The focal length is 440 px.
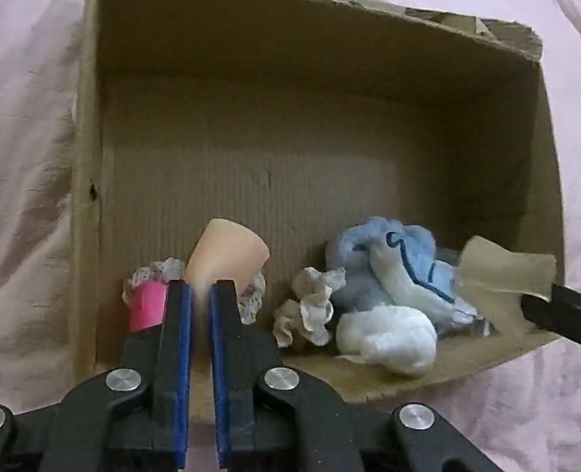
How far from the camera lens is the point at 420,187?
1.061 feet

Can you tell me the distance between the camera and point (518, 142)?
0.28m

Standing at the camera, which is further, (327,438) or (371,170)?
(371,170)

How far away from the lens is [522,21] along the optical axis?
0.62 metres

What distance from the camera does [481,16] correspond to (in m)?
0.56

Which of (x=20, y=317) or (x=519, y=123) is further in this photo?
(x=519, y=123)

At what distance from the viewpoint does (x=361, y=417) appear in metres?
0.08

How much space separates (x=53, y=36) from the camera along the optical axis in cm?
28.8

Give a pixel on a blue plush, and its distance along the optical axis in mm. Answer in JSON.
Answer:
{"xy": [389, 270], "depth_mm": 248}

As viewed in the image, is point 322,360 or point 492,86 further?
point 492,86

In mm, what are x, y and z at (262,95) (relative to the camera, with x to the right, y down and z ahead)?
(-17, -92, 279)

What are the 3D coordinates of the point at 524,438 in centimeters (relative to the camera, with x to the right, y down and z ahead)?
(18.7, 15.8, 28.0)

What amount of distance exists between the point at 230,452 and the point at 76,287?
9.8cm

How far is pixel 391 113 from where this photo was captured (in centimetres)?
31.7

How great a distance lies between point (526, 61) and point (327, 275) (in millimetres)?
191

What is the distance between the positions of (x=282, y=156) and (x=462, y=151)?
15.5cm

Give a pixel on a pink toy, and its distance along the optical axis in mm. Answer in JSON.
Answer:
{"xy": [147, 307], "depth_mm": 205}

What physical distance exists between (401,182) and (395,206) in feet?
0.06

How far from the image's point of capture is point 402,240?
10.03 inches

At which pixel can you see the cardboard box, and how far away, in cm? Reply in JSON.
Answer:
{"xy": [317, 48], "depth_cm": 23.3}
